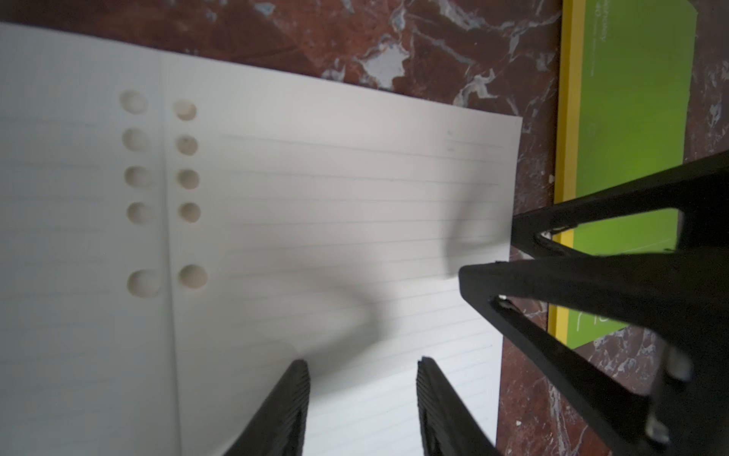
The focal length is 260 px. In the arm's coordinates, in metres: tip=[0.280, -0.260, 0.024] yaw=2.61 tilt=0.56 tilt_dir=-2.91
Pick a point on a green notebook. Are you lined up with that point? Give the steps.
Green notebook: at (639, 34)
Where the gripper would land: (351, 354)
Offset right in the image: about 0.194 m
Offset up in the image: about 0.158 m
Image right, in the arm's axes = (cos(yaw), sin(yaw)) = (cos(2.61), sin(2.61)) = (-0.862, 0.507)
Image up, in the arm's axes = (-sin(yaw), cos(yaw)) = (-0.507, -0.862)
Move = offset right * image right + offset up * image up = 0.194 * (-0.862, 0.507) + 0.158 * (-0.507, -0.862) = (-0.247, -0.038) m
Target = tip + move = (0.280, -0.260) + (-0.247, -0.038) = (0.033, -0.298) m
Length of the move = sqrt((-0.247)^2 + (-0.038)^2) = 0.250 m
Lined up (within 0.02 m)? 0.250 >= 0.02, so no
